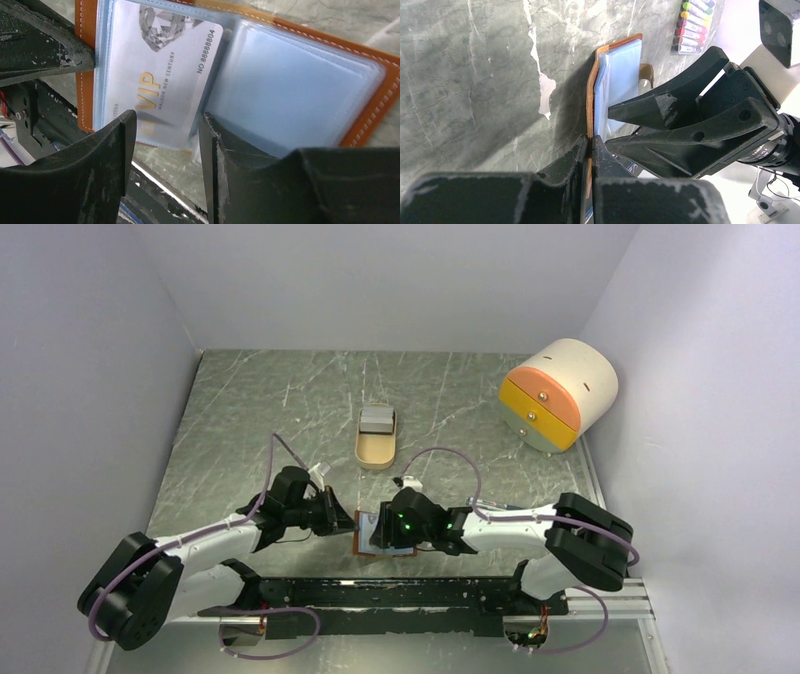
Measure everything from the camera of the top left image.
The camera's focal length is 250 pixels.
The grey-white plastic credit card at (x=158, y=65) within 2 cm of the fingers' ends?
Nope

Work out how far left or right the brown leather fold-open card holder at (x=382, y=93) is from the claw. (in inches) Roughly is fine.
Right 4 in

